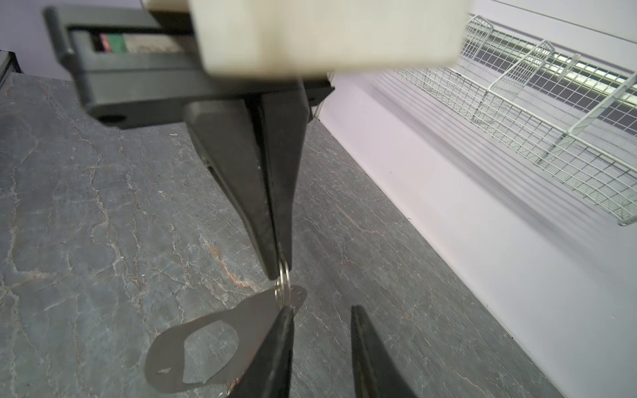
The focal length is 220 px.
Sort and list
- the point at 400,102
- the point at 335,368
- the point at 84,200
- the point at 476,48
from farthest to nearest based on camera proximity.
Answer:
1. the point at 400,102
2. the point at 476,48
3. the point at 84,200
4. the point at 335,368

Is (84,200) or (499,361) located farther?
(499,361)

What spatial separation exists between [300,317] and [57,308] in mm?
244

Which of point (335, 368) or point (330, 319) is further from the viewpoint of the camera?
point (330, 319)

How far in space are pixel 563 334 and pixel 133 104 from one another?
2.128 feet

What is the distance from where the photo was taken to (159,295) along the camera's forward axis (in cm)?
25.2

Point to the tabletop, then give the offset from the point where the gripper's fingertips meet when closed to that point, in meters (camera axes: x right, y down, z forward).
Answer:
(103, 206), offset (-0.290, -0.031, 0.203)

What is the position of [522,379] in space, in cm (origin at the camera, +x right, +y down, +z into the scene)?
(32.9, 29.0, 36.7)

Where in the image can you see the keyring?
(248, 312)

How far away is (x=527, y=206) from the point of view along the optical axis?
0.433 m

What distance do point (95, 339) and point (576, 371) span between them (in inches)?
27.51

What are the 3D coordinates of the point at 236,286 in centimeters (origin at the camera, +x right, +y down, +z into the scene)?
(-11.2, 11.6, 29.2)

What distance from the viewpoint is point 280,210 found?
101 millimetres

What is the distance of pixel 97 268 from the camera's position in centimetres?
24.7

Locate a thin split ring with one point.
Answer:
(283, 275)

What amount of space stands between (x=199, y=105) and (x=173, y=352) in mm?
254

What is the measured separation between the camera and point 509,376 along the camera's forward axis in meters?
0.360

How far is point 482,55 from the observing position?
44.9 cm

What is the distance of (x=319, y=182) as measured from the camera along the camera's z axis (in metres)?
0.541

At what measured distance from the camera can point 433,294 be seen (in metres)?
0.425
